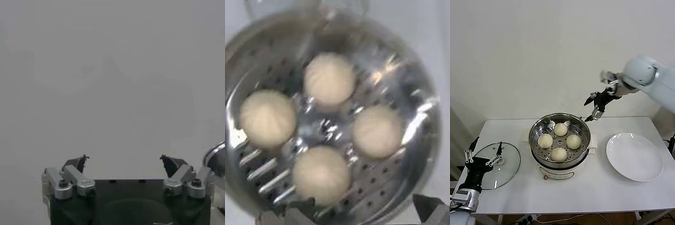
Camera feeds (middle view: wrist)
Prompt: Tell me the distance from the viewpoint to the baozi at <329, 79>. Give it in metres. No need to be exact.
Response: Approximately 0.37 metres.

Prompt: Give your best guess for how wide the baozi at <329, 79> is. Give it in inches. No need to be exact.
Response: About 3 inches.

